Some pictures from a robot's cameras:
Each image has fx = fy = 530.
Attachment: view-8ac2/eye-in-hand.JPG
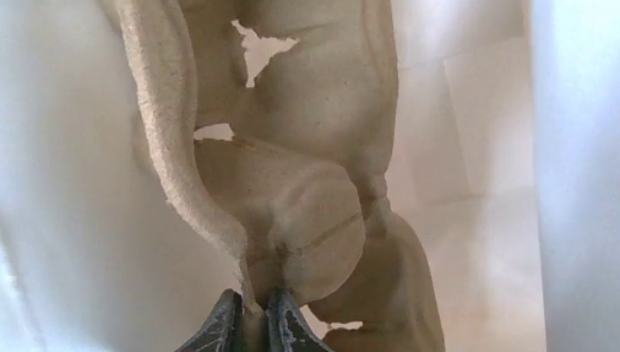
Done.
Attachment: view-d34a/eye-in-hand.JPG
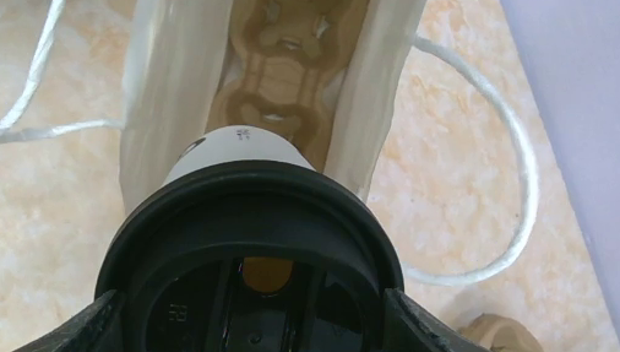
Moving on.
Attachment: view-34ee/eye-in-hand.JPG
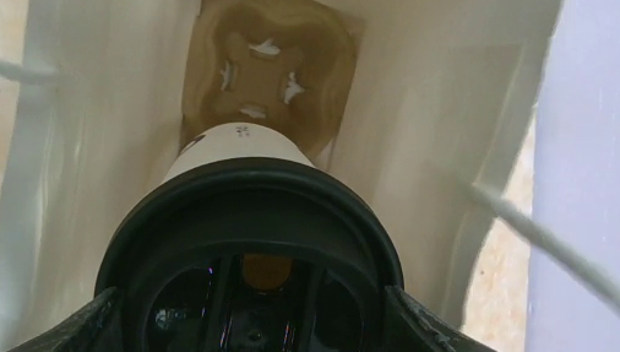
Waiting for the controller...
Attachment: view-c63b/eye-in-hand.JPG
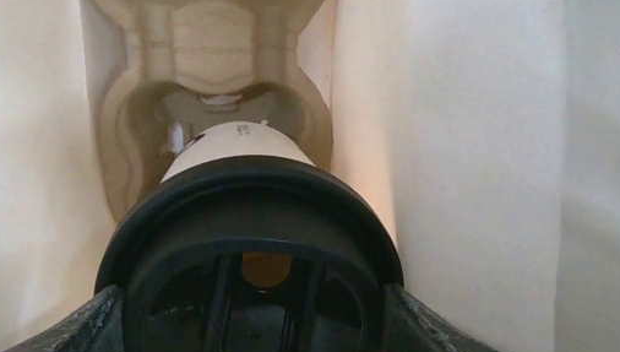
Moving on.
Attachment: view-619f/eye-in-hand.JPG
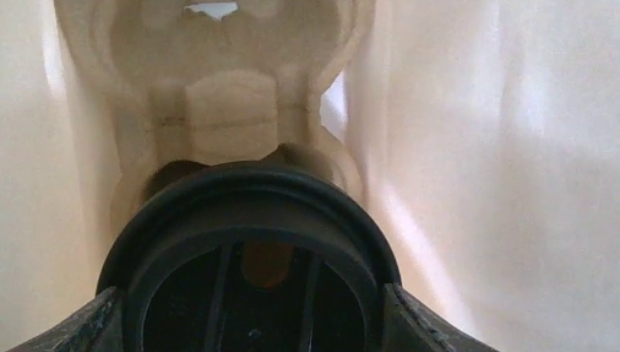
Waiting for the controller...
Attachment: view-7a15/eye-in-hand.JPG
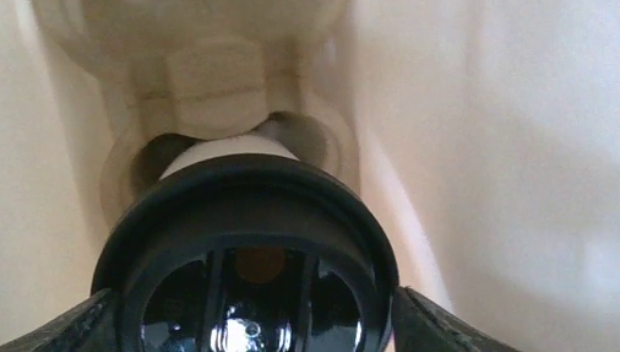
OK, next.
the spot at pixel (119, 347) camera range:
131 millimeters
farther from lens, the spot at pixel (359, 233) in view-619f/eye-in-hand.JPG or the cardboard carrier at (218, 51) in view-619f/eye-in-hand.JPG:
The cardboard carrier at (218, 51) in view-619f/eye-in-hand.JPG
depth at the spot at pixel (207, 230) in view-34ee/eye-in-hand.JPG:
126 millimeters
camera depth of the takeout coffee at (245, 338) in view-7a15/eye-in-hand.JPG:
138 millimeters
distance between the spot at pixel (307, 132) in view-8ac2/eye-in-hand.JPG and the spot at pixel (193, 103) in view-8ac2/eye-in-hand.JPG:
38 millimeters
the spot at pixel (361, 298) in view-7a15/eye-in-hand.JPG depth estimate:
138 millimeters
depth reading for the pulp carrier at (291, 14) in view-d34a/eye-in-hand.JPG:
240 millimeters
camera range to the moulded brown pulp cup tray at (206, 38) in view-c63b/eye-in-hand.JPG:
231 millimeters
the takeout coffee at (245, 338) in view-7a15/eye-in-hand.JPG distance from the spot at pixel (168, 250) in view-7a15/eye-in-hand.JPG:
33 millimeters
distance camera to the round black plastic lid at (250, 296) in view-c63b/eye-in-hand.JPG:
134 millimeters
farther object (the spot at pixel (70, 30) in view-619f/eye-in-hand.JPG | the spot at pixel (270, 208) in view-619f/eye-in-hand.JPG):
The spot at pixel (70, 30) in view-619f/eye-in-hand.JPG
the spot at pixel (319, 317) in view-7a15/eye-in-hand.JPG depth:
139 millimeters
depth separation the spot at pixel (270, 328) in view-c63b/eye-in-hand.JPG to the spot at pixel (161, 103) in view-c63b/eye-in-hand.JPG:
103 millimeters
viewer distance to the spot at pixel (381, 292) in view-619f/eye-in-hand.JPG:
140 millimeters
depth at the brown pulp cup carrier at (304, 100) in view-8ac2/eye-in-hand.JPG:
168 millimeters
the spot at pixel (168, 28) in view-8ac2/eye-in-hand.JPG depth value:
140 millimeters
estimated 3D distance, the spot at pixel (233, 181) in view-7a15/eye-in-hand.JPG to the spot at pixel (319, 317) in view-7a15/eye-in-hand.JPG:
44 millimeters
